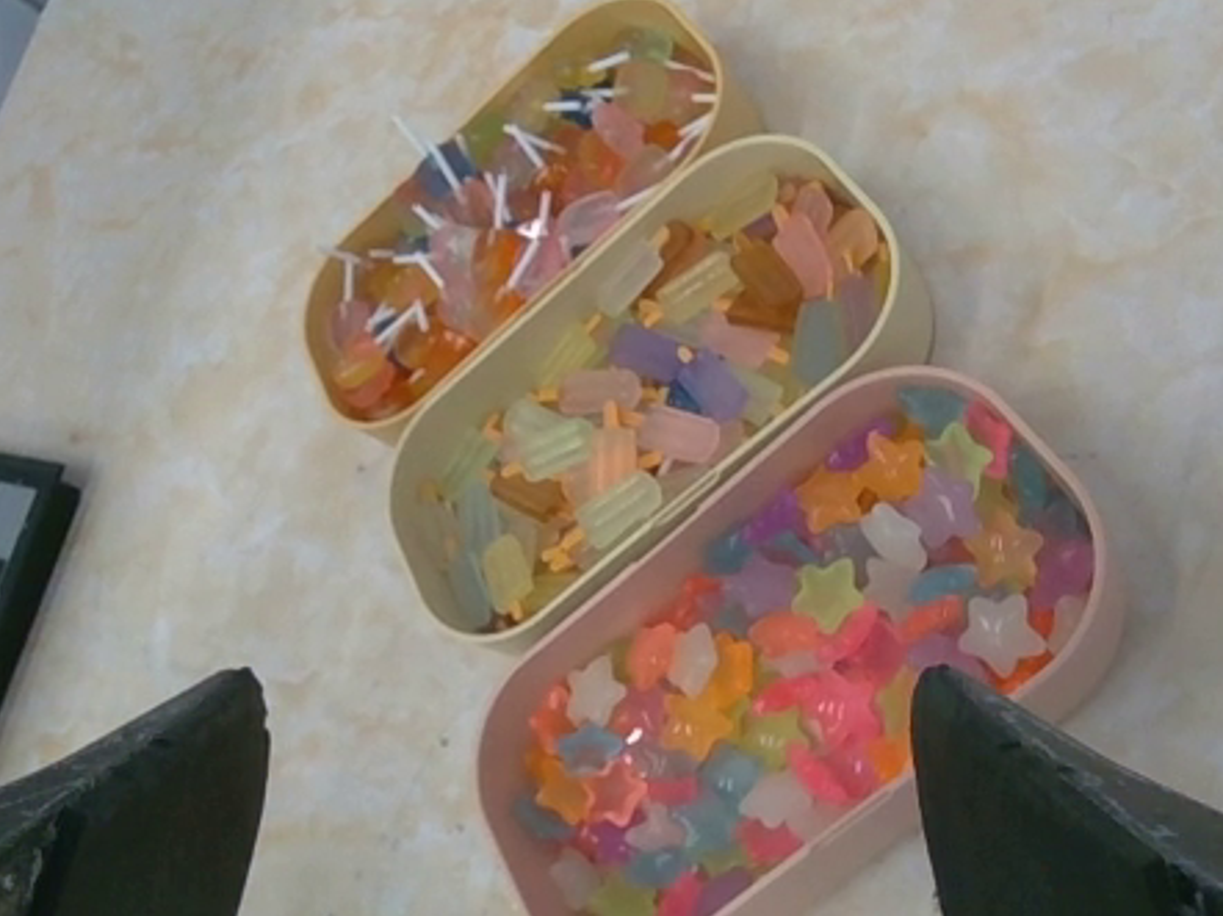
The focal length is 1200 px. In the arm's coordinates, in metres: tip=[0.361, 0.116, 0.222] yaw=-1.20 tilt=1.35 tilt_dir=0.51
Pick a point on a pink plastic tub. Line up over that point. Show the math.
Pink plastic tub: at (842, 848)
Going straight down, the gripper lands at: (1011, 897)
Gap right in the image ~ -0.034 m
Gap up in the image ~ 0.011 m
Image right, in the arm's axes = (cos(yaw), sin(yaw)) = (cos(-1.20), sin(-1.20)) = (0.362, -0.932)
Image up, in the arm's axes = (-sin(yaw), cos(yaw)) = (0.932, 0.362)
Move = gap right * image right + gap up * image up = -0.034 * (0.362, -0.932) + 0.011 * (0.932, 0.362) = (-0.002, 0.036) m
Target = tip + move = (0.361, 0.116) + (-0.002, 0.036) = (0.359, 0.152) m
Distance to move = sqrt((-0.002)**2 + 0.036**2) = 0.036 m
Lined up to begin with (within 0.02 m)? 0.036 >= 0.02, so no
